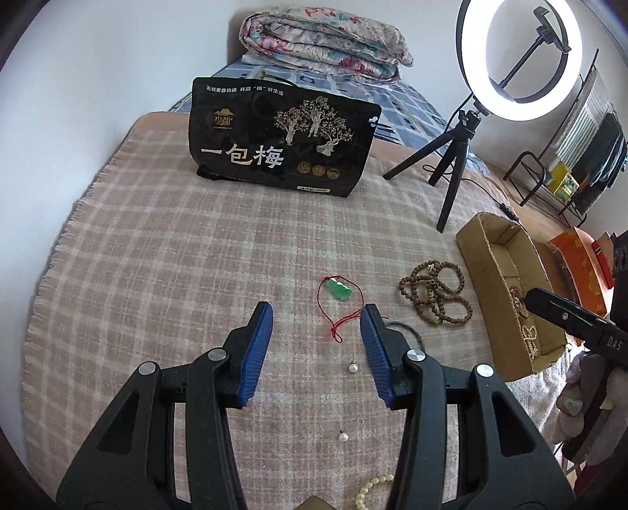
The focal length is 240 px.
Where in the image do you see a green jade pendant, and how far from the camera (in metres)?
[340, 290], 0.261 metres

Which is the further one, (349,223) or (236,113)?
(349,223)

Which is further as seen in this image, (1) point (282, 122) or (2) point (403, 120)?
(2) point (403, 120)

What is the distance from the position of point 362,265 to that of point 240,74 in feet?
2.739

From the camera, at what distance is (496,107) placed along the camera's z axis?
0.738 feet

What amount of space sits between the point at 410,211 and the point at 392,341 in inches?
12.93

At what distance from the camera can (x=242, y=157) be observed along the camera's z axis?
11.44 inches

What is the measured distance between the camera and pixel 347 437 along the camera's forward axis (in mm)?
168

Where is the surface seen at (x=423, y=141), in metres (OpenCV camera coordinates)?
(0.324, -0.315, 0.620)

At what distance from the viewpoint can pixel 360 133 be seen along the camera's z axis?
27.6 centimetres

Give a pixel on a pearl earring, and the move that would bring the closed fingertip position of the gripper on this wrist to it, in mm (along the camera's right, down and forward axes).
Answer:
[354,368], offset (38, 81, 79)

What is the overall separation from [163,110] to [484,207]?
81.1cm

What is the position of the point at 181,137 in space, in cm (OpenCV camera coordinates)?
(-24.1, -19.9, 35.9)

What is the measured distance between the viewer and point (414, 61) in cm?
111.9

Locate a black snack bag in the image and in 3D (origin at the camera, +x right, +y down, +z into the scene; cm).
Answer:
(281,139), at (-4.2, -13.6, 28.4)

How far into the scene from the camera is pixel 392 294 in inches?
10.71

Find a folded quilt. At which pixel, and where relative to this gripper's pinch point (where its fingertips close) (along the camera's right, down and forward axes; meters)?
(326, 39), offset (0.048, -0.883, 0.588)

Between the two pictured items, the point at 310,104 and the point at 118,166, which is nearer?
the point at 310,104

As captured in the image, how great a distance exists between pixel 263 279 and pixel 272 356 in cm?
8.1

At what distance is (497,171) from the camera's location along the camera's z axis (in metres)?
1.603

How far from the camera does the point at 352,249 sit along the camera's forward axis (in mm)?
298

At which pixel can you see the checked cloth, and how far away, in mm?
(157, 255), 229 mm
